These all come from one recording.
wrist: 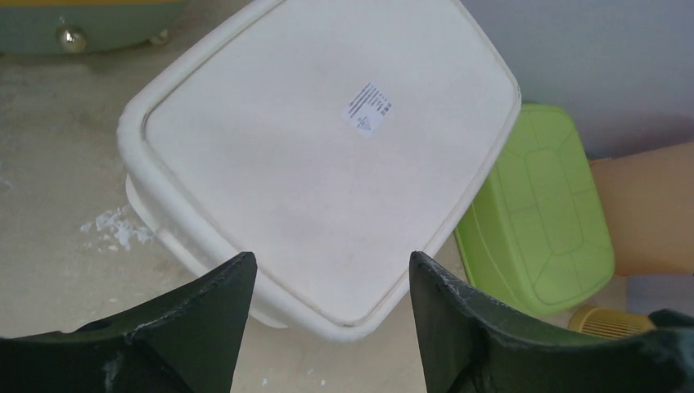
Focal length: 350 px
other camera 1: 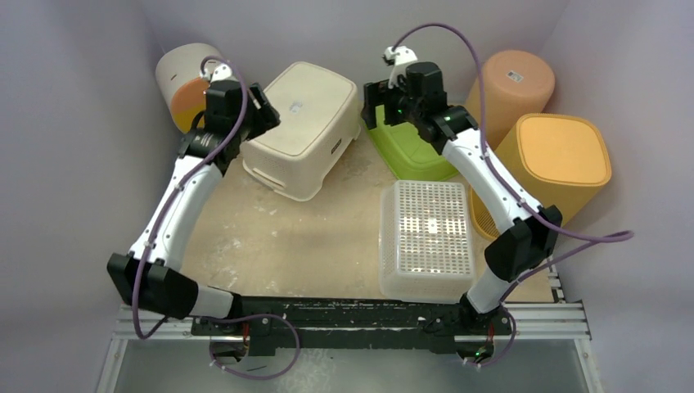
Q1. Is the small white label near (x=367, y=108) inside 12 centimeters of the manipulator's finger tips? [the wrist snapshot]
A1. no

